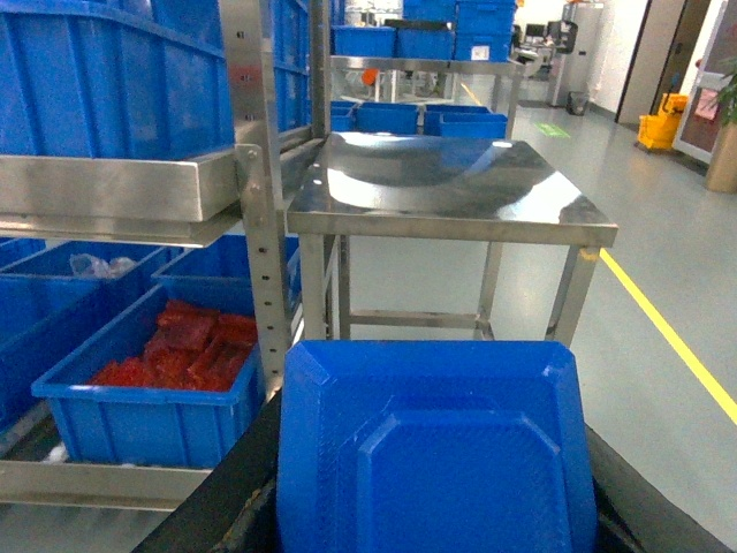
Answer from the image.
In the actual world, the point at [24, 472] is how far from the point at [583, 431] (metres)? About 1.040 metres apart.
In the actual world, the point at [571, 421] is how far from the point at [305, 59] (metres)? About 1.323 metres apart.
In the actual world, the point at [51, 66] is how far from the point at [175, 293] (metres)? About 0.773 metres apart.
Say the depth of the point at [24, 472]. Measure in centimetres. It's about 81.9 centimetres away.
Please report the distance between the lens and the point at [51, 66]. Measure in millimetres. Its depth is about 490 millimetres.
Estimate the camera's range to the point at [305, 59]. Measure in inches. Its depth is about 47.8 inches.
